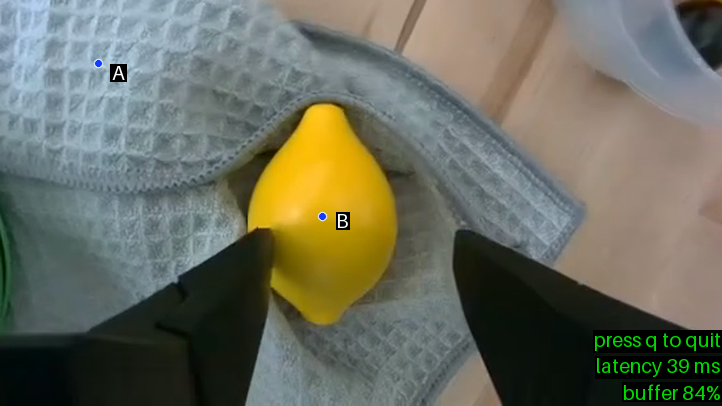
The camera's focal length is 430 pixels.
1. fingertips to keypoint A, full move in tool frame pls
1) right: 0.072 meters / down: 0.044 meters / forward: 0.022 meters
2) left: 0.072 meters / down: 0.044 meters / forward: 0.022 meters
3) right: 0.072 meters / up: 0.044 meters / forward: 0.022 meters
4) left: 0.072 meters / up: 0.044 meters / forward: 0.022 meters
4
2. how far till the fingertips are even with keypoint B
0.010 meters
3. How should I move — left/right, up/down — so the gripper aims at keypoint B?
left: 0.011 meters / up: 0.004 meters
